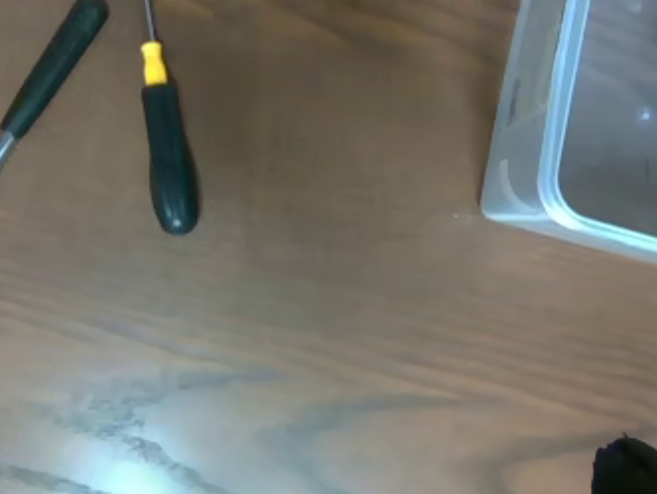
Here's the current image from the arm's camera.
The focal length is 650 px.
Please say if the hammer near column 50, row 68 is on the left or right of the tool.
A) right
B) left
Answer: B) left
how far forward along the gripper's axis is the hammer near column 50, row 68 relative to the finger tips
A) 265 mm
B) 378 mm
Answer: A) 265 mm
